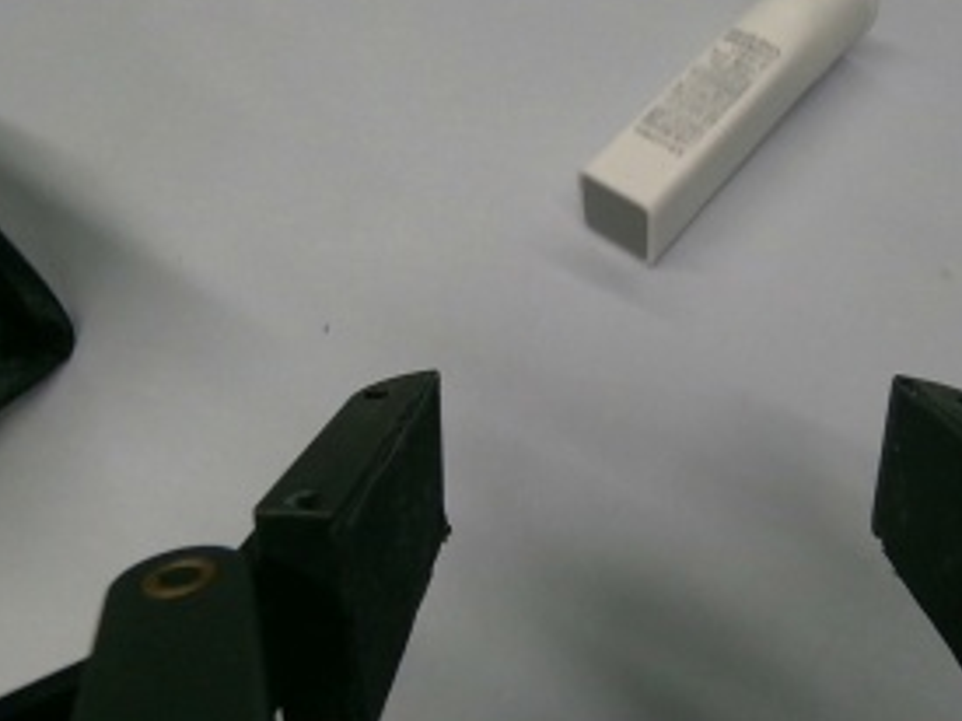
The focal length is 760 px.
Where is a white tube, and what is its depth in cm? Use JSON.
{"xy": [676, 152], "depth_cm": 15.4}
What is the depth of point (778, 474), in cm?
14.2
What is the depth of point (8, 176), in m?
0.184
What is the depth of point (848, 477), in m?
0.141
